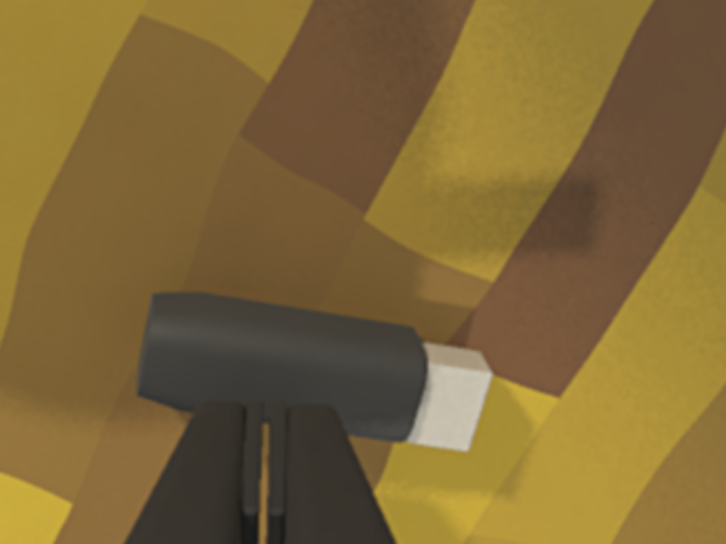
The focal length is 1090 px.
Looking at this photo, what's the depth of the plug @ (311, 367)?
Around 14.3 centimetres.
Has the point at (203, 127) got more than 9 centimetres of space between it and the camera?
Yes.
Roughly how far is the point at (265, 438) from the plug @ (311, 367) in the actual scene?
Around 2.4 centimetres.
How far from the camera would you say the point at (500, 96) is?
The camera is 14.6 centimetres from the point at (500, 96).
